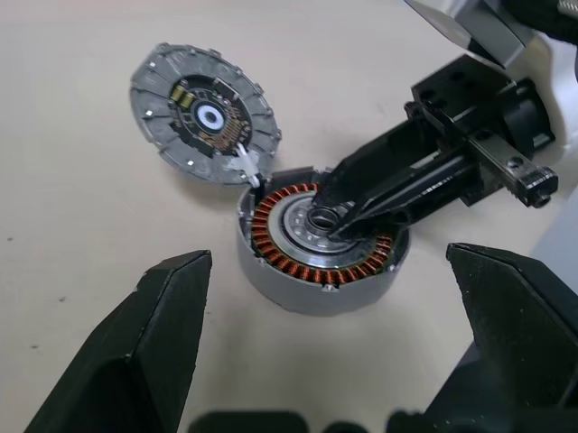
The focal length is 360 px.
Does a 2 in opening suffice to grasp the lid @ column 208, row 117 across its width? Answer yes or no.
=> no
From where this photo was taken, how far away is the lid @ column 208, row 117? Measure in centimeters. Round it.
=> 20
